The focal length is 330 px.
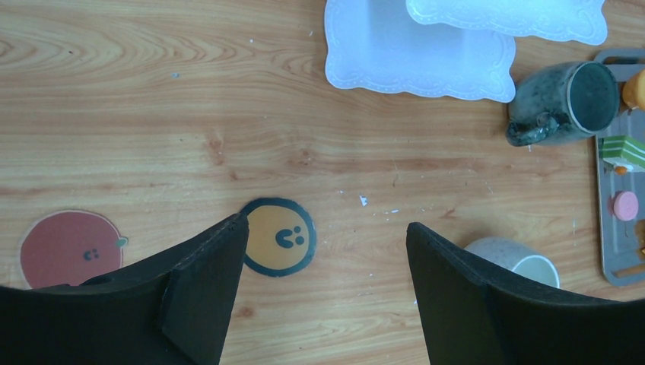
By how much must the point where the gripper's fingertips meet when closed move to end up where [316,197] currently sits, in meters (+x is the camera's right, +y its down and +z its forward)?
(-0.013, -0.006, 0.210)

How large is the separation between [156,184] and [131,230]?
0.049 m

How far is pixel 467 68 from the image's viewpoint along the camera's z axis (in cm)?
40.1

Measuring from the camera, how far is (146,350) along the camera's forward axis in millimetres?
68

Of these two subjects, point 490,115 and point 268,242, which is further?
point 490,115

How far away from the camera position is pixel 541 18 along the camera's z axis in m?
0.270

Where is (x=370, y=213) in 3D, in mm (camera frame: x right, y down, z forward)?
(49, 32, 378)

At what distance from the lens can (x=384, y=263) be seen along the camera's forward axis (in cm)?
38.5

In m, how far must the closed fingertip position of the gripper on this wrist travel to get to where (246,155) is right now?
0.211

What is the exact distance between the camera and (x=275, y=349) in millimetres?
350

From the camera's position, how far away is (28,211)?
0.285 meters

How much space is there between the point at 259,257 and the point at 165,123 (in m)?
0.162

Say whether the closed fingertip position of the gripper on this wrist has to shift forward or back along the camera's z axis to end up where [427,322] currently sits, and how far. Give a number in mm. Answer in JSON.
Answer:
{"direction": "back", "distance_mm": 34}

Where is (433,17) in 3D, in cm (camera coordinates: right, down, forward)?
(7.7, -12.2, 23.6)

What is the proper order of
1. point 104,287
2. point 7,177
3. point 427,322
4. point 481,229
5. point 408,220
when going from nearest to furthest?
point 104,287 → point 427,322 → point 7,177 → point 408,220 → point 481,229

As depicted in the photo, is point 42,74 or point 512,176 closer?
point 42,74

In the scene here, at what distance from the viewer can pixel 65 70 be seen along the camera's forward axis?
29.0 centimetres

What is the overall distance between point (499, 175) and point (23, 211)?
1.690 feet

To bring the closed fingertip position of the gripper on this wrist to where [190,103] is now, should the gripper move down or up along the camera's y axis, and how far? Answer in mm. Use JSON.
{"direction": "up", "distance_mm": 100}

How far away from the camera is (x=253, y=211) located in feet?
1.117

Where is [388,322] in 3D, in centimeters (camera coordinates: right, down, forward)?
(7.1, 16.2, 38.8)

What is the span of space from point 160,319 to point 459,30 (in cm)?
44.4

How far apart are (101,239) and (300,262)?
0.191m

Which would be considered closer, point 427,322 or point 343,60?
point 427,322

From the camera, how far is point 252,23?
0.336m

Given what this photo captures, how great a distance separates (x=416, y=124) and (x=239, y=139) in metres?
0.206

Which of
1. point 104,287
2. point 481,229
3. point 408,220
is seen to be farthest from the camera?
point 481,229
